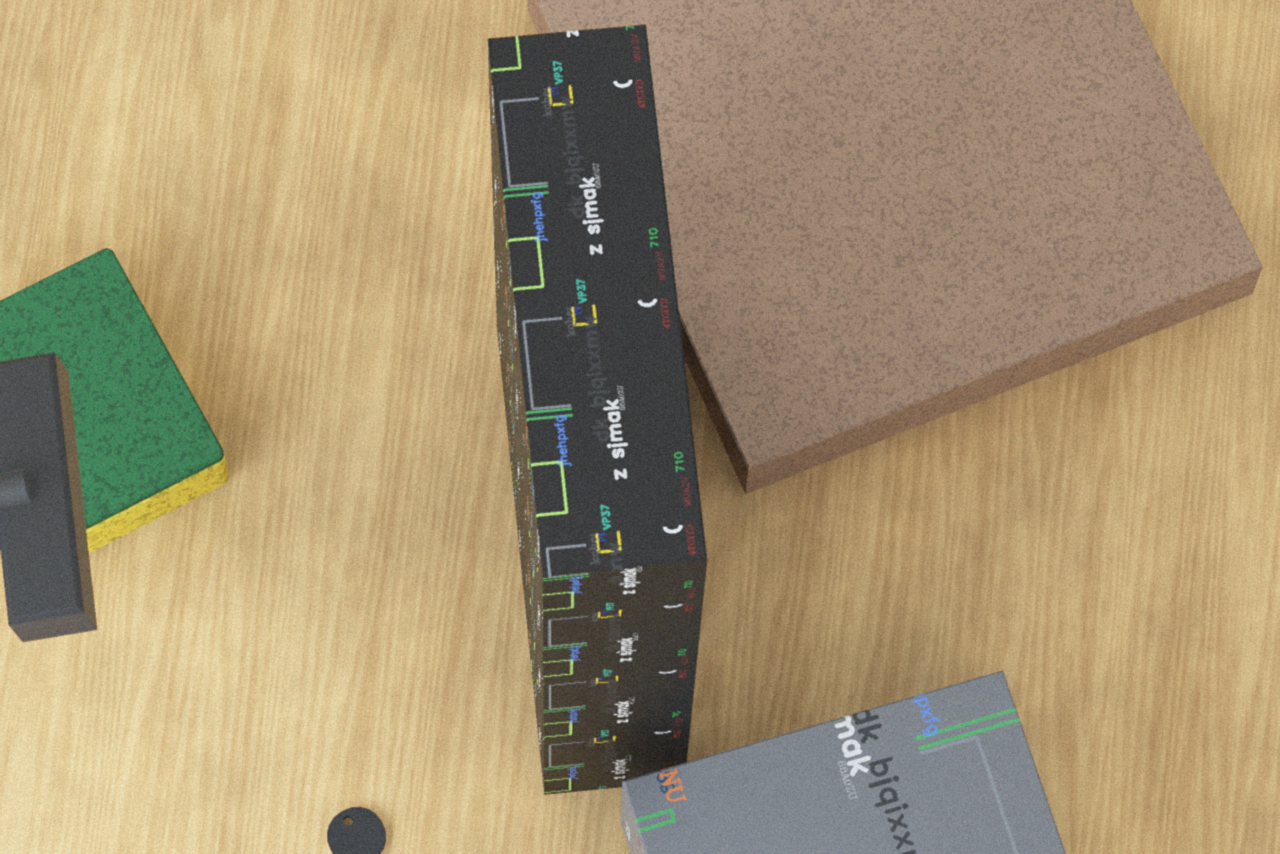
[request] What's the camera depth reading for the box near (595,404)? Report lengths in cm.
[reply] 163 centimeters
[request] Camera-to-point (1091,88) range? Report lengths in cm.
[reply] 196 centimeters
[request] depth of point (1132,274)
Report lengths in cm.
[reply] 193 centimeters
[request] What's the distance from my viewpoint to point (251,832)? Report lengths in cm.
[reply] 188 centimeters
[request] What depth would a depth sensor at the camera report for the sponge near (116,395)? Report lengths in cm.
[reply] 190 centimeters
